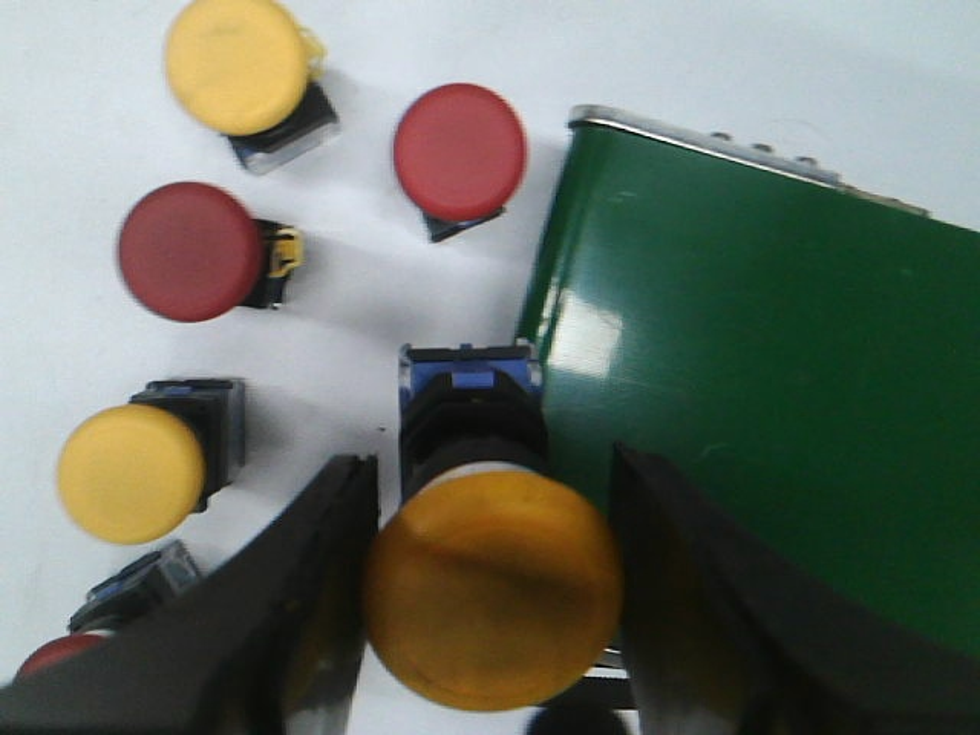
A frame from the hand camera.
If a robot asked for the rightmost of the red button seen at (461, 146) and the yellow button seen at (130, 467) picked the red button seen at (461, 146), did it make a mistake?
no
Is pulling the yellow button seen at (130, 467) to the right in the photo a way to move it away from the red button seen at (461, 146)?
no
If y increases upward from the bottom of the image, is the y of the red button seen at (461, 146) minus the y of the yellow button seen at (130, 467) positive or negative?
positive
